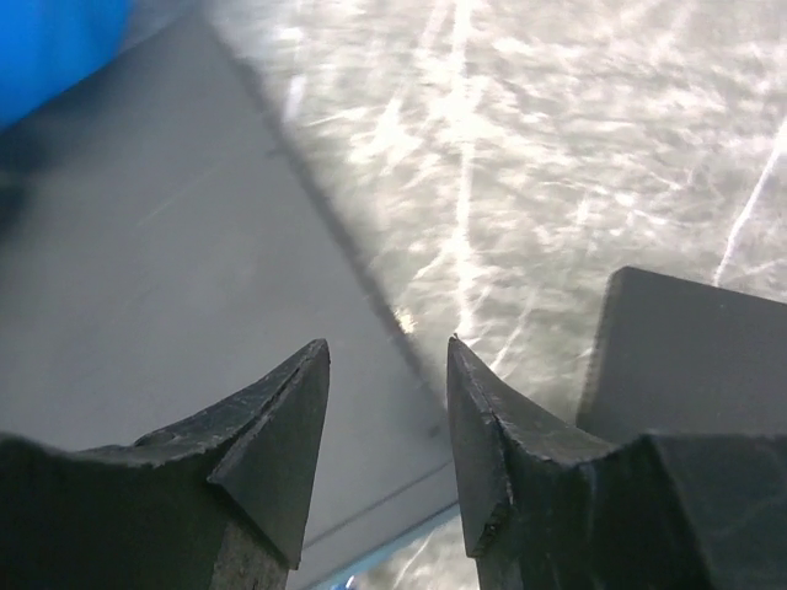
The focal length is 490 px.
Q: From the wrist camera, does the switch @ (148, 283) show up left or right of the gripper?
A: Pretty sure it's left.
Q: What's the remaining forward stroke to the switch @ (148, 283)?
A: 74 mm from the fingertips.
